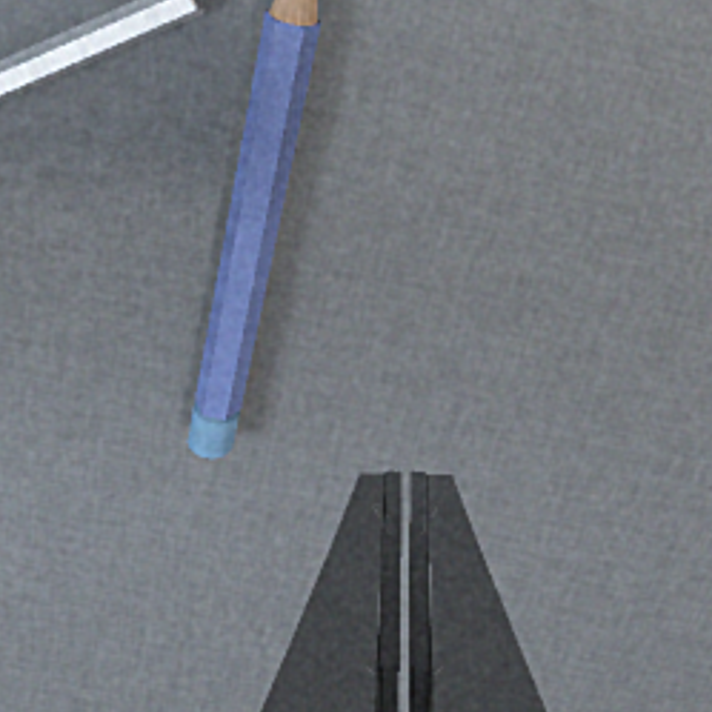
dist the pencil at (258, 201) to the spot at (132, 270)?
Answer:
A straight line from the pencil at (258, 201) to the spot at (132, 270) would be 3.7 centimetres long.
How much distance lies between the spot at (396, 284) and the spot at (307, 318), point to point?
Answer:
As the crow flies, the spot at (396, 284) to the spot at (307, 318) is 2.1 centimetres.
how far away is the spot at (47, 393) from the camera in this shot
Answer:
The camera is separated from the spot at (47, 393) by 23.0 centimetres.
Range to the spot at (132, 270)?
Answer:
Measured from the camera, the spot at (132, 270) is 20.9 centimetres away.
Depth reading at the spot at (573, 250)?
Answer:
Along the camera's viewing axis, the spot at (573, 250) is 19.8 centimetres out.
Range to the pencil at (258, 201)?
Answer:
The range from the camera to the pencil at (258, 201) is 18.7 centimetres.
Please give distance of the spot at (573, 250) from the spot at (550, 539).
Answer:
The estimated distance from the spot at (550, 539) to the spot at (573, 250) is 7.9 centimetres.
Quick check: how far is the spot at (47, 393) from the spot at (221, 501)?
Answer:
From the spot at (47, 393) to the spot at (221, 501) it is 4.8 centimetres.
